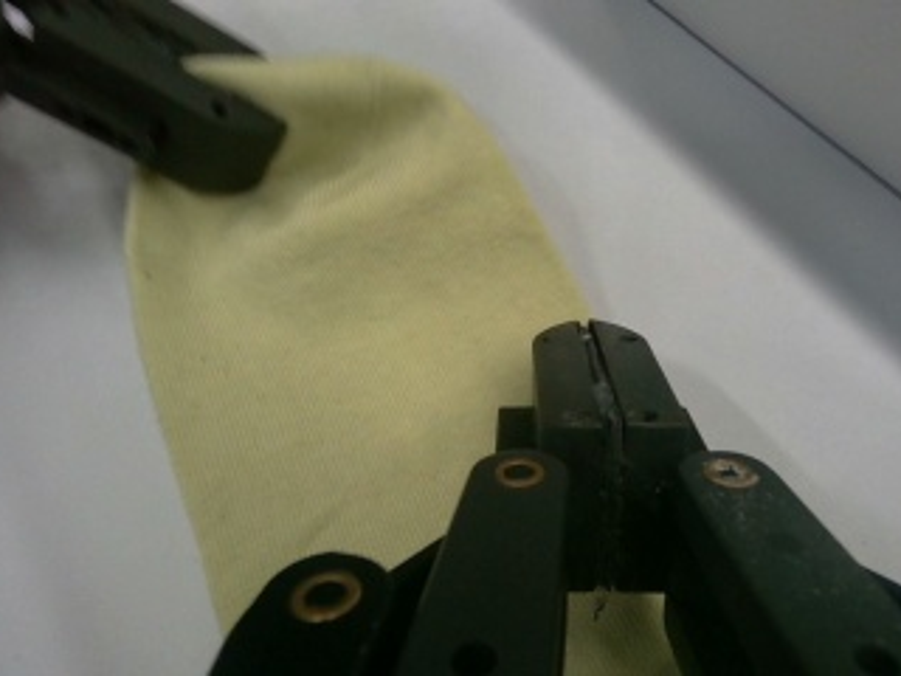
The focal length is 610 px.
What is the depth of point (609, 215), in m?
0.137
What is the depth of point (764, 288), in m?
0.126
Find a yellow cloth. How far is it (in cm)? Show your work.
Pixel: (350, 288)
Opposite edges: (146, 364), (551, 243)
Span in pixels = √((551 − 146)² + (364 − 243)²) = 423 px
Actual span ≈ 7.7 cm
Distance from the camera = focal length × actual span / span in pixels = 610 × 7.7 / 423 = 11.1 cm
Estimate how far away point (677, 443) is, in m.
0.074
